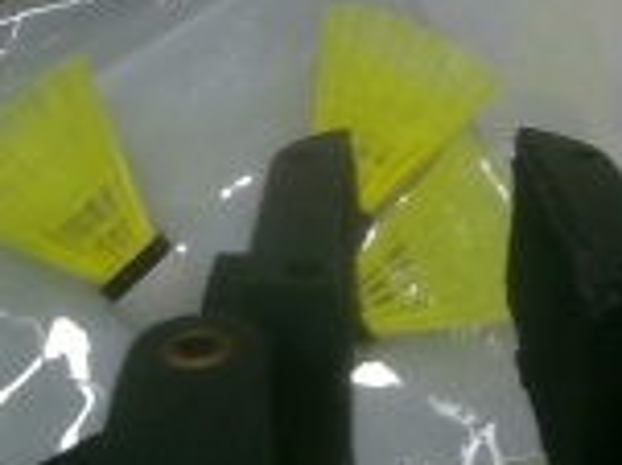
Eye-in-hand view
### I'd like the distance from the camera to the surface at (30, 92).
About 26.0 cm.

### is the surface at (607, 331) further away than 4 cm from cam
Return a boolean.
True

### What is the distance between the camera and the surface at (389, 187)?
About 28.9 cm.

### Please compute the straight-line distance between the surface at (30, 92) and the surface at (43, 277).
About 6.0 cm.

